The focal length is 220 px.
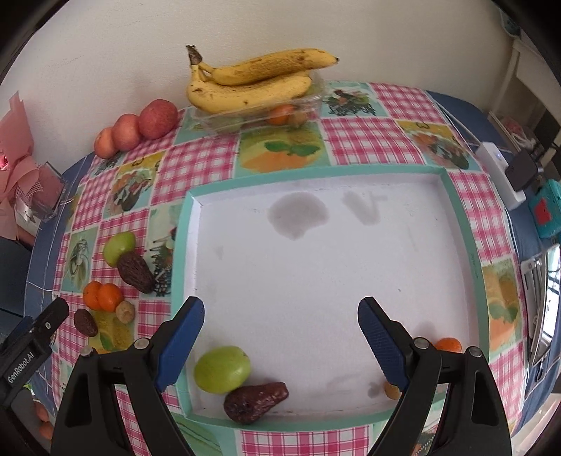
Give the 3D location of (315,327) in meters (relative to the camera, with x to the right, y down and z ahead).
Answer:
(0.031, 0.075, 0.174)

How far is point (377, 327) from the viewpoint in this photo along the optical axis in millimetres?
83

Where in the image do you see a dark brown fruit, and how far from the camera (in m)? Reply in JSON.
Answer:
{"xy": [255, 401], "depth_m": 0.134}

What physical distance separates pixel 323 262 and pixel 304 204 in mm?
64

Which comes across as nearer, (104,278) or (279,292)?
(279,292)

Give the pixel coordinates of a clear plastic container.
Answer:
(259, 117)

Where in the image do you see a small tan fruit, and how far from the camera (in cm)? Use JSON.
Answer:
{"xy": [390, 389], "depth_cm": 12.9}

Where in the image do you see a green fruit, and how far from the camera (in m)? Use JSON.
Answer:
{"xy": [222, 369], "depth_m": 0.141}

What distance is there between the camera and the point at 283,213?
0.712ft

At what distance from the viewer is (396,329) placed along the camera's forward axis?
74 mm

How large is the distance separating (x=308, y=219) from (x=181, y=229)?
12.8 centimetres

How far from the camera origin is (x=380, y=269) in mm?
183

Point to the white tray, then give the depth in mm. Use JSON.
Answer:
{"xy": [459, 210], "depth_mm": 167}

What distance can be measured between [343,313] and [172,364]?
14.6 centimetres

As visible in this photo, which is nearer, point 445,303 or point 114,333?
point 445,303

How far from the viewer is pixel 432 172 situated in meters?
0.189

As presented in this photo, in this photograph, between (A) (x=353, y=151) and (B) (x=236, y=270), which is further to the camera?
(A) (x=353, y=151)

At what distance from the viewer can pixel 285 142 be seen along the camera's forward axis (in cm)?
26.0

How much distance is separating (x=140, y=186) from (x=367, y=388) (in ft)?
1.268

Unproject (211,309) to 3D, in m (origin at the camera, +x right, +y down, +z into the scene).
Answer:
(-0.065, 0.066, 0.192)

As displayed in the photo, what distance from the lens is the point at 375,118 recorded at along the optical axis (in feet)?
0.892

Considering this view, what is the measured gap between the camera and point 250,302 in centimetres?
19.0
